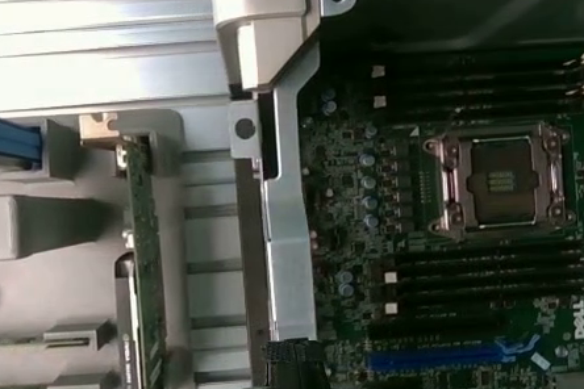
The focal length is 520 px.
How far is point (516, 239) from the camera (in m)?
0.35
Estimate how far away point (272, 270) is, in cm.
20.4
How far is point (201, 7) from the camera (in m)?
0.37
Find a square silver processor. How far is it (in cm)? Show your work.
Position in the image: (500, 172)
Opposite edges: (441, 185), (561, 177)
Size in the image = √((561 − 441)² + (185 − 177)²) = 120 px
Real size ≈ 8.4 cm
Depth = focal length × real size / size in the image = 520 × 8.4 / 120 = 36.4 cm
